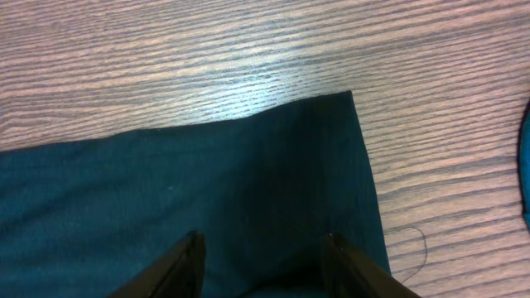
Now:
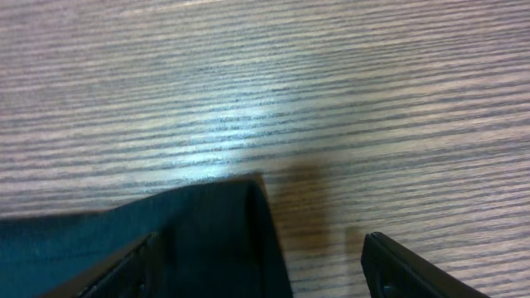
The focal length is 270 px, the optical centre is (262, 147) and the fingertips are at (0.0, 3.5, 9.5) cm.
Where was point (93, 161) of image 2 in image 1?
[184, 57]
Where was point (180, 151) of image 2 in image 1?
[245, 46]
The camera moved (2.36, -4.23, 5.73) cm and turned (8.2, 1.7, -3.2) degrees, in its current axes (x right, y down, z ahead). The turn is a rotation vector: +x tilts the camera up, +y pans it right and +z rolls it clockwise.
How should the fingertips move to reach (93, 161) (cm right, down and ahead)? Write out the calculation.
Match in image 1: (184, 57)
Lens distortion: small
Corrected for the turn = (184, 57) rotated by (-8.2, -1.7, 3.2) degrees = (182, 93)
Parallax in x = 182 - 93 = 89 px
Pixels from centre = 182 - 262 = -80 px
Depth = (focal length * move right - pixels from centre * move ahead) / parallax = (270 * 2.36 - (-80) * 5.73) / 89 = (637.2 - (-458.4)) / 89 = 1095.6 / 89 = 12.3 cm
Right of the camera = (x - centre x) * depth / focal length = (93 - 262) * 12.3 / 270 = -7.7 cm
Down from the camera = (y - centre y) * depth / focal length = (161 - 147) * 12.3 / 270 = 0.6 cm
From the fingertips = (right, down, depth) - fingertips = (-7.7, 0.6, 12.3) - (0.0, 3.5, 9.5) = (-7.7, -2.9, 2.8) cm
Is that point where the fingertips would close? no
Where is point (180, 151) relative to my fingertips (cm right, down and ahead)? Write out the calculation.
Match in image 1: (245, 46)
Lens distortion: small
Corrected for the turn = (245, 46) rotated by (-8.2, -1.7, 3.2) degrees = (242, 87)
Parallax in y = 87 - 151 = -64 px
Pixels from centre = 87 - 147 = -60 px
Depth = (focal length * move down - pixels from centre * move ahead) / parallax = (270 * (-4.23) - (-60) * 5.73) / (-64) = (-1142.1 - (-343.8)) / (-64) = -798.3 / (-64) = 12.5 cm
Right of the camera = (x - centre x) * depth / focal length = (180 - 262) * 12.5 / 270 = -3.8 cm
Down from the camera = (y - centre y) * depth / focal length = (151 - 147) * 12.5 / 270 = 0.2 cm
From the fingertips = (right, down, depth) - fingertips = (-3.8, 0.2, 12.5) - (0.0, 3.5, 9.5) = (-3.8, -3.3, 3.0) cm
Is that point where the fingertips would close? no
